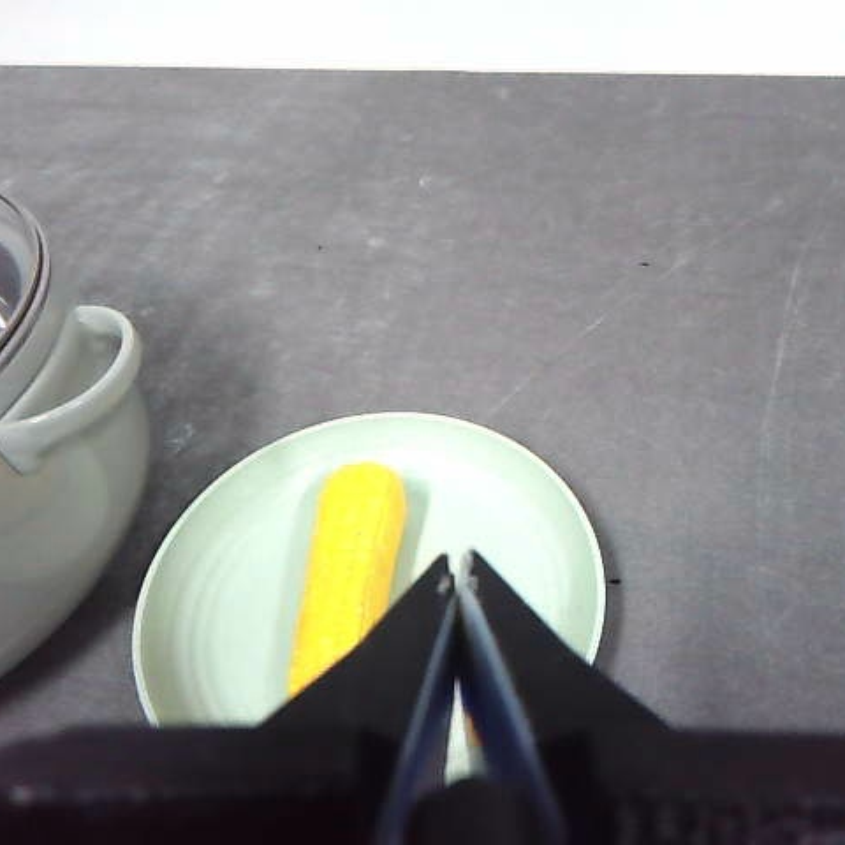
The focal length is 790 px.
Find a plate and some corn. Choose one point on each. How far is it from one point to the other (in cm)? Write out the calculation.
Plate: pixel (224, 581), depth ≈ 37.4 cm
Corn: pixel (361, 511), depth ≈ 35.4 cm
Offset in the image plane ≈ 7.6 cm
Depth offset = 37.4 - 35.4 = 2.0 cm
Distance = √(offset in the image plane² + depth offset²) = √(7.6² + 2.0²) = 7.9 cm
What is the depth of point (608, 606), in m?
0.359
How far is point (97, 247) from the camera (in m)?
0.590
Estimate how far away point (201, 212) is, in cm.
61.6
